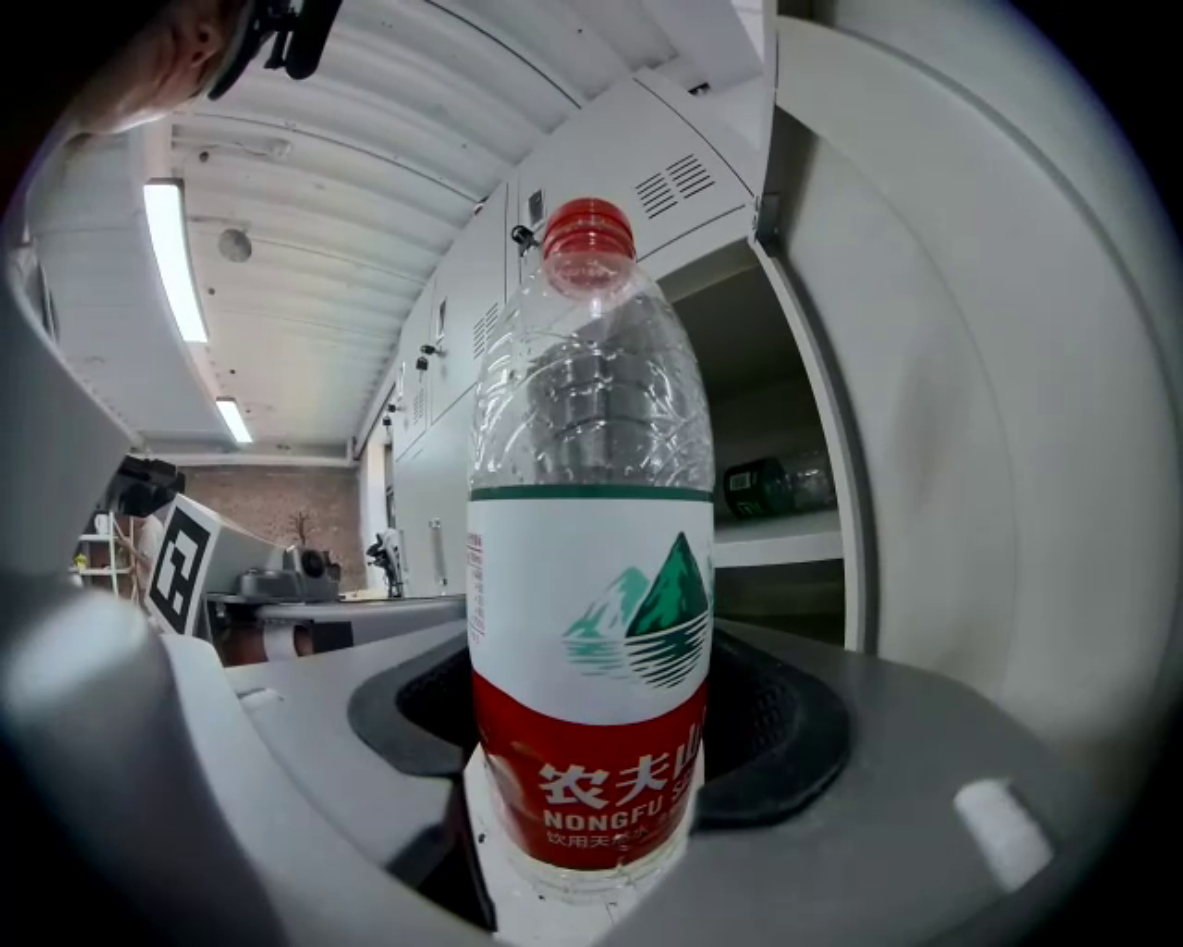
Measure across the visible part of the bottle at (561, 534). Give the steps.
Physical span ≈ 6.2 cm
Endpoints: (470, 534), (712, 534)
Span in the image = 712 − 470 = 242 px
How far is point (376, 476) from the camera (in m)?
3.321
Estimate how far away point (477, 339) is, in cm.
36.8
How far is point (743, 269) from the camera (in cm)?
16.9
